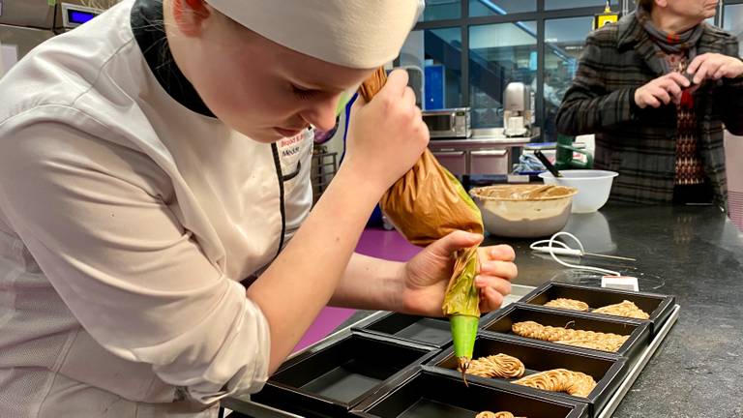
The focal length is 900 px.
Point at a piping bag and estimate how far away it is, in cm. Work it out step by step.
Position in the image: (431, 222)
Endpoints: (379, 68), (466, 381)
Size in pixels = sqrt((466 - 379)^2 + (381 - 68)^2) = 325 px
Actual size: about 39.8 cm
Distance = focal length * actual size / size in pixels = 900 * 39.8 / 325 = 110.2 cm
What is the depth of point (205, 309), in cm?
92.0
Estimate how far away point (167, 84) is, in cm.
95.6
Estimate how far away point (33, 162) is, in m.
0.855
